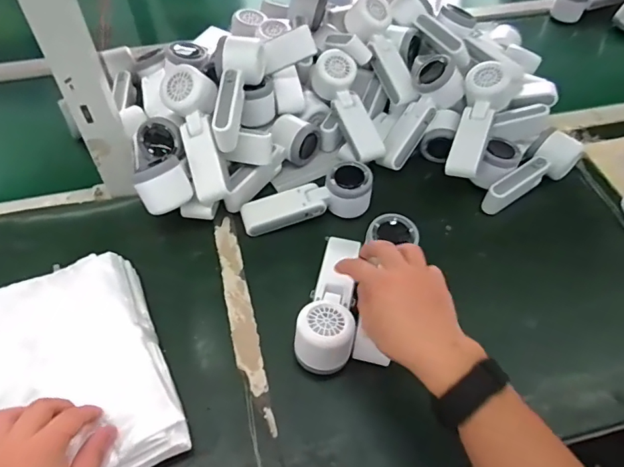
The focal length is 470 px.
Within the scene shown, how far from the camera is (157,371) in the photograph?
44.8 cm

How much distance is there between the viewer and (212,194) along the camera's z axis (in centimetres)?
56.5

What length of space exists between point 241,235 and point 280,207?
0.197 ft

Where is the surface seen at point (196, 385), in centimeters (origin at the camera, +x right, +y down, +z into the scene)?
(-11.7, 15.4, 47.9)

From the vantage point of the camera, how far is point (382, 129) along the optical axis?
27.18 inches

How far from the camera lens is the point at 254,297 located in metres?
0.54

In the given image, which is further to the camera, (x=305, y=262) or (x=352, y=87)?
(x=352, y=87)

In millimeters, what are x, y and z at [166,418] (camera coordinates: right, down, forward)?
(-129, 163, 417)

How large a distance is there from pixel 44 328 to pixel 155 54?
471 millimetres

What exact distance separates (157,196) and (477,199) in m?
0.41

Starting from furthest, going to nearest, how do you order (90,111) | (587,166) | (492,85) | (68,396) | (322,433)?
(587,166) > (492,85) > (90,111) > (322,433) > (68,396)

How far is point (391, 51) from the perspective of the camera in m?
0.68

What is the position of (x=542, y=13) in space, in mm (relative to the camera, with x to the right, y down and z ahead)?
(467, -446, 958)

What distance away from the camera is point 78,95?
0.49m

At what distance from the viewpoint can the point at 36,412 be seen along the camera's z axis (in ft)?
1.22

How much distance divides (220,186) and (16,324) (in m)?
0.25

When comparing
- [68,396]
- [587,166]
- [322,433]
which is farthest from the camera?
[587,166]

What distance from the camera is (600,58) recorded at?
3.218 ft

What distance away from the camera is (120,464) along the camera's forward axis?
39.5 cm

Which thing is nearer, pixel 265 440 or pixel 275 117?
pixel 265 440

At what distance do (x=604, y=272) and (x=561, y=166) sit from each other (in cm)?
15.1

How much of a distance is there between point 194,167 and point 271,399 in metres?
0.28

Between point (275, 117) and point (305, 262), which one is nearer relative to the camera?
point (305, 262)
